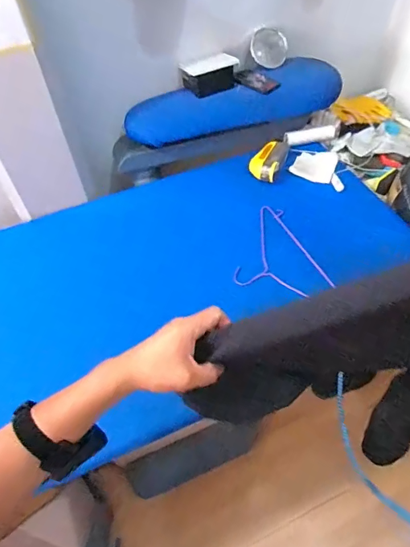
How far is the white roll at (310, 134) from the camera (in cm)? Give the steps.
Endpoints: (283, 139), (336, 130)
Actual size ~ 18.1 cm
Size in the image = sqrt((336 - 283)**2 + (139 - 130)**2) = 54 px
Focal length ~ 400 px
Distance from the camera = focal length * actual size / size in the image = 400 * 18.1 / 54 = 134.1 cm
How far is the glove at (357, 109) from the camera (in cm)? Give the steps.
Endpoints: (330, 109), (391, 109)
Actual size ~ 23.0 cm
Size in the image = 391 - 330 = 61 px
Distance from the camera = focal length * actual size / size in the image = 400 * 23.0 / 61 = 150.8 cm
